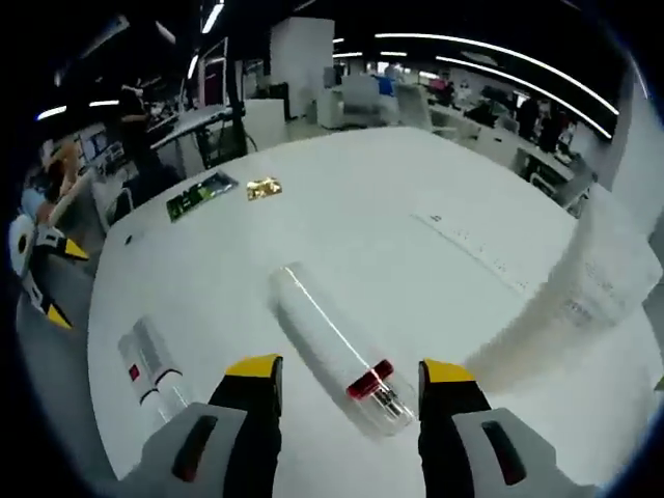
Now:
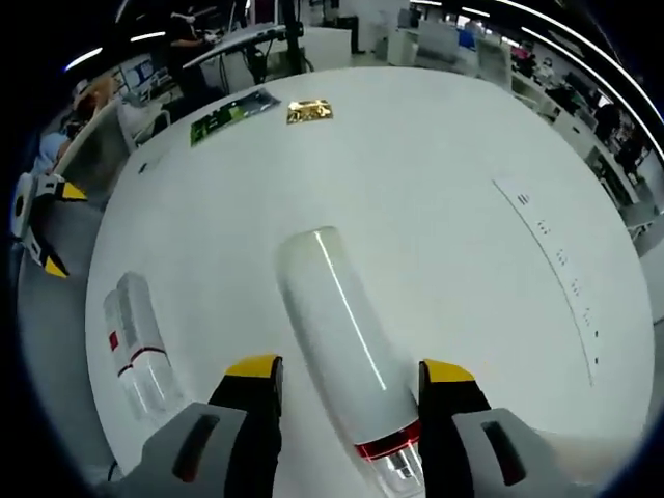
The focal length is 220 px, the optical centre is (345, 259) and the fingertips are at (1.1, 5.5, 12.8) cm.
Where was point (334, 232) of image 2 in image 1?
[301, 266]
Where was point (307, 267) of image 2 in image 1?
[289, 292]
